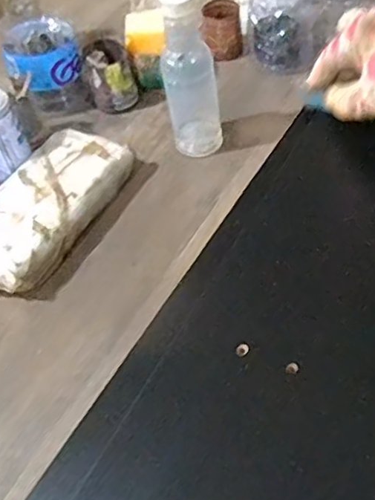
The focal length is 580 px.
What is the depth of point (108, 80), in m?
0.802
